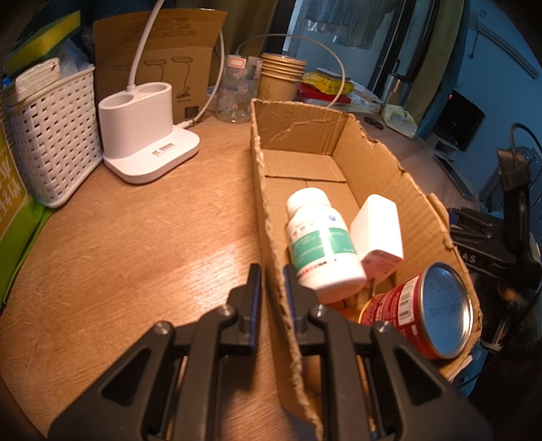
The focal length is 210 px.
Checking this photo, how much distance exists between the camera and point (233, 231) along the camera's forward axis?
16.4 cm

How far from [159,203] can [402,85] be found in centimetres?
72.6

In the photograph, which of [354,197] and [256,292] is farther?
[354,197]

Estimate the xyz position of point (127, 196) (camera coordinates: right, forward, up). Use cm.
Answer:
(-13.2, 16.1, 2.2)

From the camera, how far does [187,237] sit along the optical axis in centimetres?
15.0

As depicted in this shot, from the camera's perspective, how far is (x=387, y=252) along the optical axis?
113 mm

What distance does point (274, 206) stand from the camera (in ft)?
0.614

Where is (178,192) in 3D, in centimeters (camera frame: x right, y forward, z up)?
(-8.4, 17.7, 2.5)

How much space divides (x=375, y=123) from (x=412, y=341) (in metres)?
0.544

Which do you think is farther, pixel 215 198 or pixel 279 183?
pixel 279 183

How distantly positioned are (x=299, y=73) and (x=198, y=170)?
8.55 inches

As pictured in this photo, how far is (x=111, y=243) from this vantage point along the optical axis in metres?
0.128

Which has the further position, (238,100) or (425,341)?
(238,100)

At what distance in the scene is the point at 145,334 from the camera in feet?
0.191

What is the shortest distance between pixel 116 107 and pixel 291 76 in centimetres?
24.2

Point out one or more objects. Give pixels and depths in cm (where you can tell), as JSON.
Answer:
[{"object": "small white box", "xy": [378, 234], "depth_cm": 12.3}, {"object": "red can", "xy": [423, 312], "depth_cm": 6.9}, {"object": "green label", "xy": [322, 241], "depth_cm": 11.6}, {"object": "white woven basket", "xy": [51, 142]}, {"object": "torn cardboard box", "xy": [373, 176], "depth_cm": 18.8}]

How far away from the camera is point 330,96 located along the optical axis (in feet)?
1.406

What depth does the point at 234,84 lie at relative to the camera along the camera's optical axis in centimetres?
24.2
